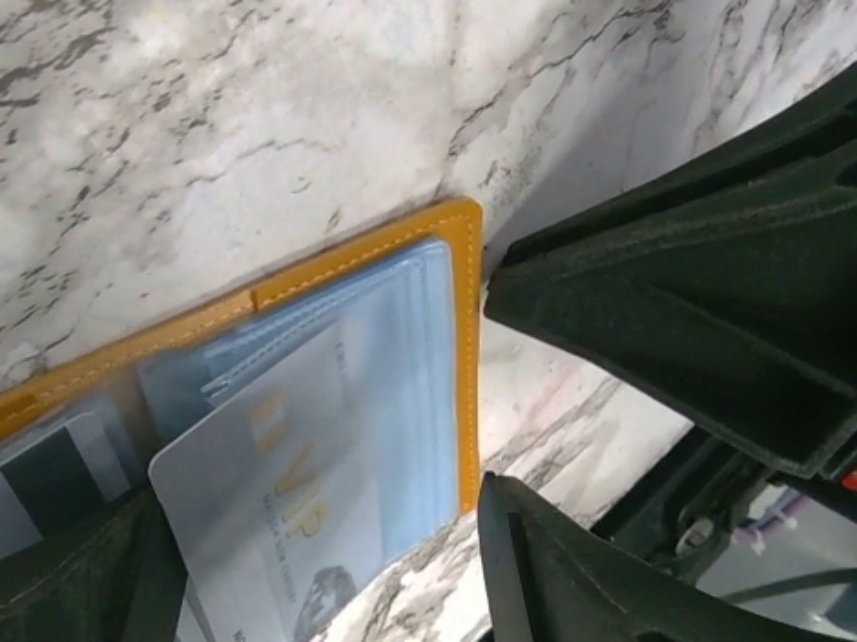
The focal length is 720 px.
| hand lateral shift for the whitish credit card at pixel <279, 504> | 0.012m left |
